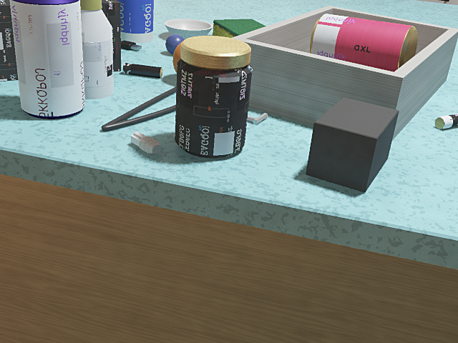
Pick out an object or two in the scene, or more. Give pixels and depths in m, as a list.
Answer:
- plug [146,143]: 0.507 m

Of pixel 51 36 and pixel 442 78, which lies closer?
pixel 51 36

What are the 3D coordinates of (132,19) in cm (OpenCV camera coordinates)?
(-14.8, -23.3, 83.5)

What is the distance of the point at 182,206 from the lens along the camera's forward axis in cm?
47.7

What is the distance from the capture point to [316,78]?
0.58 meters

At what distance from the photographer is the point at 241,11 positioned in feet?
3.71

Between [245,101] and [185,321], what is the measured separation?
865 mm

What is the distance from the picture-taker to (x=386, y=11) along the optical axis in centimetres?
125.8

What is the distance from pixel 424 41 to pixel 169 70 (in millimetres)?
371

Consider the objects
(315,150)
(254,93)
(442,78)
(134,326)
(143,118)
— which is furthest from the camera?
(134,326)

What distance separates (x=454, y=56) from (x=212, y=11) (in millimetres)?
476

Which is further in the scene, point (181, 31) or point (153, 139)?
point (181, 31)

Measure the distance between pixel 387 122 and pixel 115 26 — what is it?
0.38m

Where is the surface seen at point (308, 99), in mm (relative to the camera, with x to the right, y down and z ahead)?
(88, -79, 597)

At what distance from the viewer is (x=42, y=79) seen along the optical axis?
1.777 ft

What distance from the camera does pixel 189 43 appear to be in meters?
0.49

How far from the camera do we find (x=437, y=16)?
1.25m

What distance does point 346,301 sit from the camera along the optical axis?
53.49 inches
